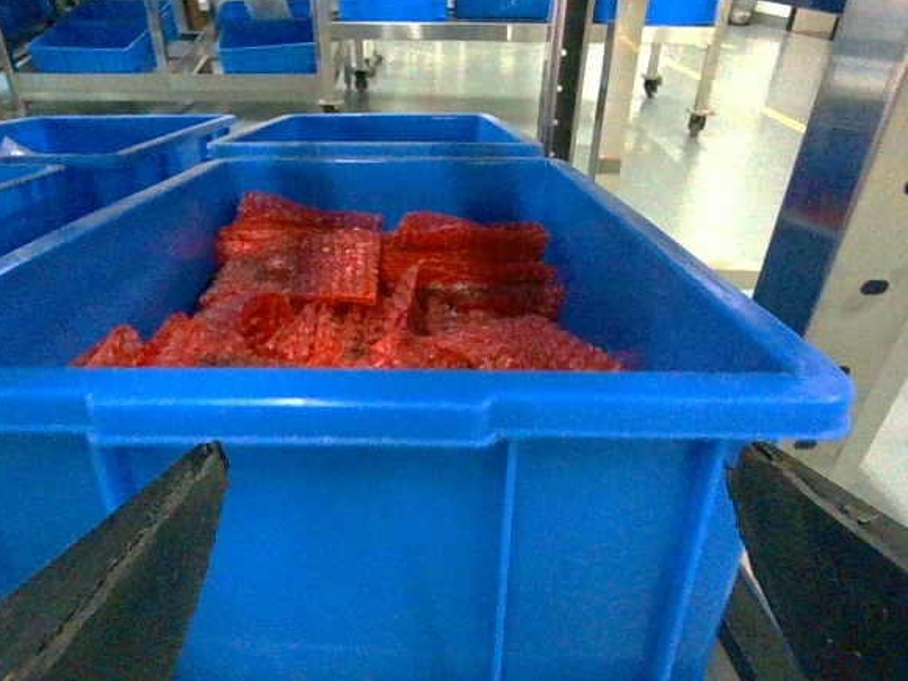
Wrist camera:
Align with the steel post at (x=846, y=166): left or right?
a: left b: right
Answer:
b: right
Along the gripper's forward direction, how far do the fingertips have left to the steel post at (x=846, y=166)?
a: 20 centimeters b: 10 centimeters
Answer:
a: 20 centimeters
